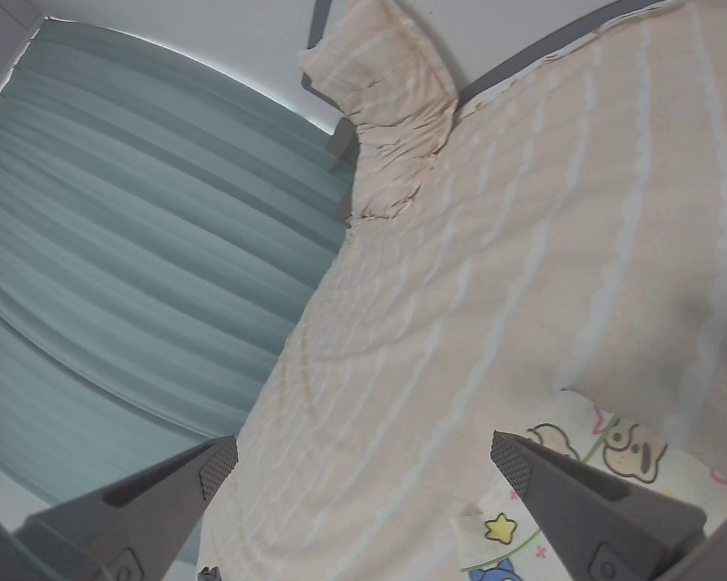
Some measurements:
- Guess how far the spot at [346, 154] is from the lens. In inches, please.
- It's 46 in away.
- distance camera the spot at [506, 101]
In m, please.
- Depth: 0.40 m.
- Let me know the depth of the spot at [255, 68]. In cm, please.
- It's about 92 cm away.
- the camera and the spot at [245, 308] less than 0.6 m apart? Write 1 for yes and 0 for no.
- 0
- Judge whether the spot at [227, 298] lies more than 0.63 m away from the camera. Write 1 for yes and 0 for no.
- 1
